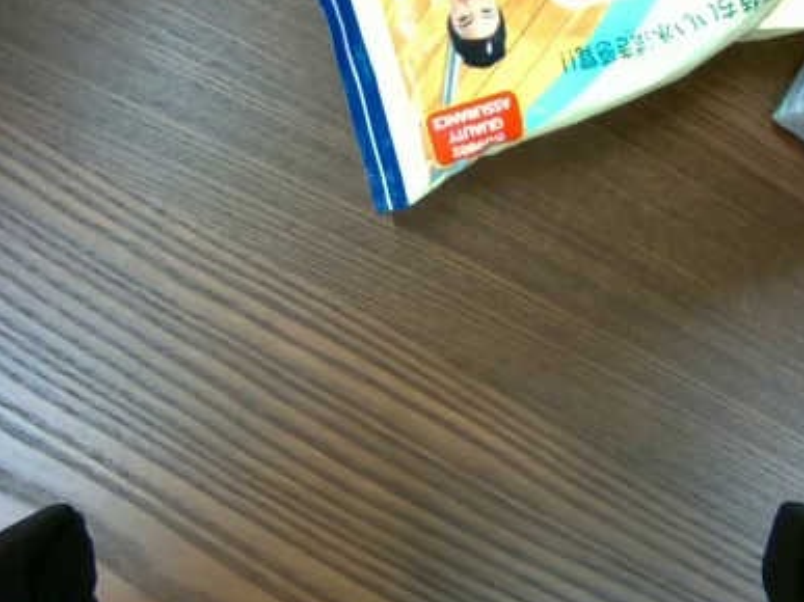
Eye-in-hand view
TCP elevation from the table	16 centimetres.
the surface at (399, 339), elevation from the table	0 centimetres.
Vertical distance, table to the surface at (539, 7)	4 centimetres.
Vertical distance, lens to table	25 centimetres.
